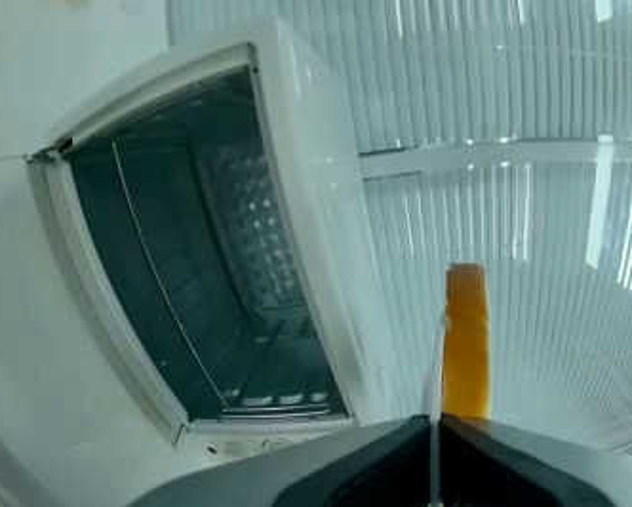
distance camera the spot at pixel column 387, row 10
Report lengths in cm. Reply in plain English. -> The camera is separated from the spot at pixel column 387, row 10 by 34 centimeters.
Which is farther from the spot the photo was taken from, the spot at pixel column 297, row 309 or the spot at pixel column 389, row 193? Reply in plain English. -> Between the spot at pixel column 389, row 193 and the spot at pixel column 297, row 309, the one that lies farther from the camera is the spot at pixel column 297, row 309.
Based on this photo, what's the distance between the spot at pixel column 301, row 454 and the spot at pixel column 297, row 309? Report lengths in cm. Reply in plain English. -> The distance from the spot at pixel column 301, row 454 to the spot at pixel column 297, row 309 is 44 centimeters.
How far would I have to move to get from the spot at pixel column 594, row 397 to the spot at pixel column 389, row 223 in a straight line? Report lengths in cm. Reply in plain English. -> The actual distance between the spot at pixel column 594, row 397 and the spot at pixel column 389, row 223 is close to 78 centimeters.
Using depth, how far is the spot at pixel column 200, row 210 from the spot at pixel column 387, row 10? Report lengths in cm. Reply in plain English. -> The real-world distance between the spot at pixel column 200, row 210 and the spot at pixel column 387, row 10 is approximately 39 centimeters.
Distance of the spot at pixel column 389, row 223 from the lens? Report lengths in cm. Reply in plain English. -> The distance from the camera to the spot at pixel column 389, row 223 is 47 centimeters.
